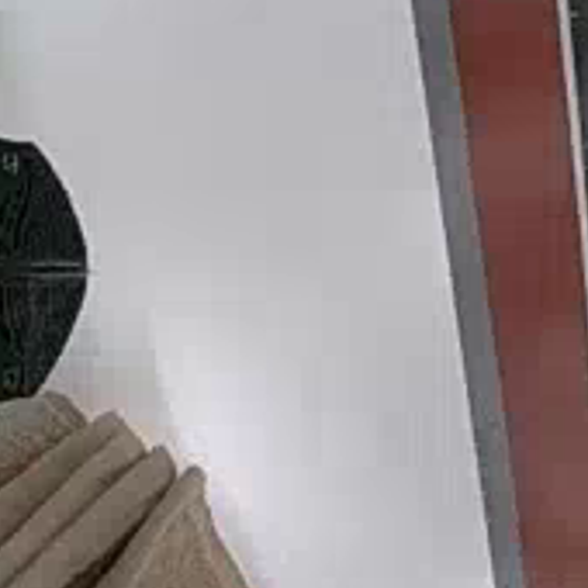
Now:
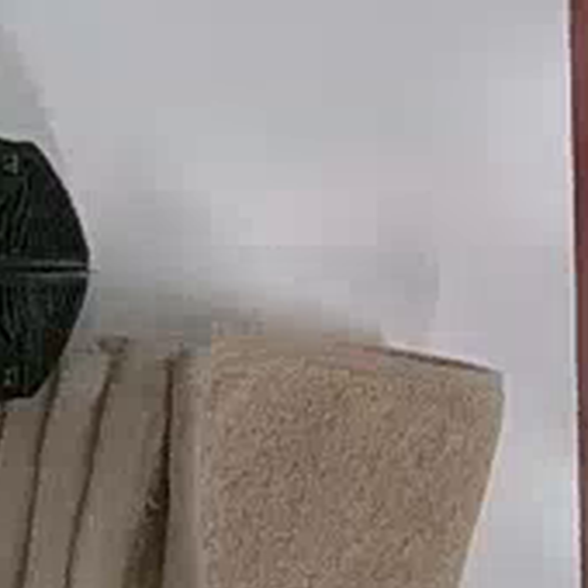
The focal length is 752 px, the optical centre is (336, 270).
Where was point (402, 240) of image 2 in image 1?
[288, 261]
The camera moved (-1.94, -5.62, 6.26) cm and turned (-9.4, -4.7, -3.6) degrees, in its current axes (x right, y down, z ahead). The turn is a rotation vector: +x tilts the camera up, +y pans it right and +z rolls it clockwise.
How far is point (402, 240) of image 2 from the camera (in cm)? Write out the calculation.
Same point in image 1: (288, 261)
Lens distortion: small
With the camera's turn undone = (288, 261) rotated by (9.4, 4.7, 3.6) degrees = (354, 135)
Parallax in y = 135 - 240 = -105 px
Pixels from centre = 135 - 270 = -135 px
Depth = (focal length * move down - pixels from centre * move ahead) / parallax = (752 * (-5.62) - (-135) * 6.26) / (-105) = (-4226.24 - (-845.1)) / (-105) = -3381.14 / (-105) = 32.2 cm
